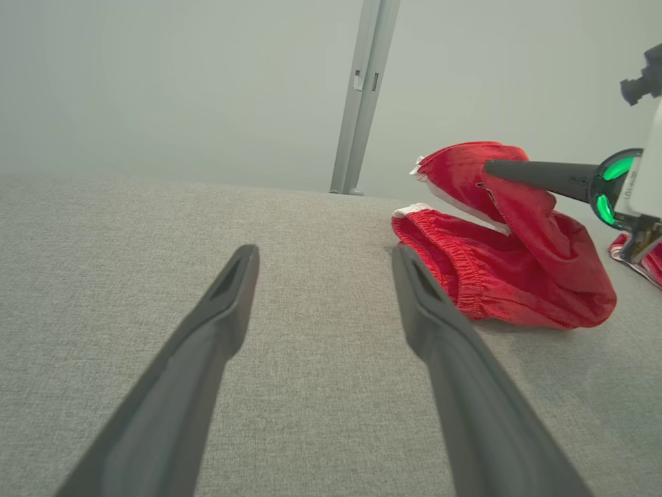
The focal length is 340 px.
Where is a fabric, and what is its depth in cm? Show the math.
Location: (522, 275)
Edge pixels: (429, 156), (569, 329)
Size in pixels = sqrt((569 - 429)^2 + (329 - 156)^2) = 223 px
Real size: about 19.0 cm
Distance from the camera = focal length * real size / size in pixels = 340 * 19.0 / 223 = 29.0 cm
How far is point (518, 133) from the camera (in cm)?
79.1
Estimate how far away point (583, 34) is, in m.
0.681
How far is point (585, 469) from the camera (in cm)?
19.8
